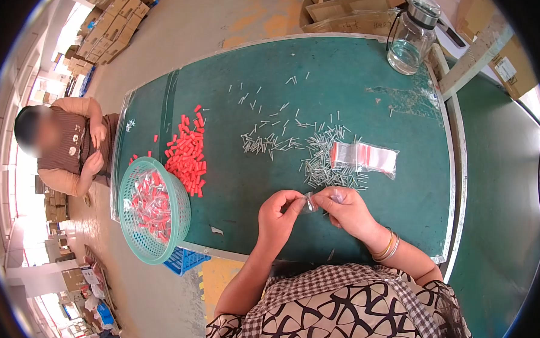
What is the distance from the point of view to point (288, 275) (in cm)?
33.2

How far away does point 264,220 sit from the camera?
0.296 metres

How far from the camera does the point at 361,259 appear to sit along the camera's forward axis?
31.8 centimetres

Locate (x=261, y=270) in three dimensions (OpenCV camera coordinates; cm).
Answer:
(-1.5, 17.9, 29.4)

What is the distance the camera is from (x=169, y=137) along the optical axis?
49.5cm

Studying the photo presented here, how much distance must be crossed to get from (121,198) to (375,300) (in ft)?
2.061

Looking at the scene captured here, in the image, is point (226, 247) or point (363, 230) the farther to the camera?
point (226, 247)

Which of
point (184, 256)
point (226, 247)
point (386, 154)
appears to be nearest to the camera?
point (386, 154)

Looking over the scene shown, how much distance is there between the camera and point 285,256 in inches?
14.48

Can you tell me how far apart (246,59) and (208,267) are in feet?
4.682

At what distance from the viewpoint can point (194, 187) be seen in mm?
442

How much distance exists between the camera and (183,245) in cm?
42.9

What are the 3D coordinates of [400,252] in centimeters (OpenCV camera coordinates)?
(23.5, 14.6, 24.6)

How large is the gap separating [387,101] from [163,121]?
631 mm

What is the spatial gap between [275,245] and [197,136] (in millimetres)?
332

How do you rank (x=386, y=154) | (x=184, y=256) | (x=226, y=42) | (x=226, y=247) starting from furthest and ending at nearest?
(x=226, y=42) → (x=184, y=256) → (x=226, y=247) → (x=386, y=154)

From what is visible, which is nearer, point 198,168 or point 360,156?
point 360,156

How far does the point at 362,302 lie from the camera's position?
0.159 m

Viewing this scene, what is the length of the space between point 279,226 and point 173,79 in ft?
1.915

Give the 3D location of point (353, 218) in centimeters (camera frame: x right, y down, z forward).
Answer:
(13.1, 7.6, 26.3)

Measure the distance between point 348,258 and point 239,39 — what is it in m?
1.844

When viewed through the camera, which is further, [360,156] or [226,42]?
[226,42]

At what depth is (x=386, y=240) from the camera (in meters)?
0.250
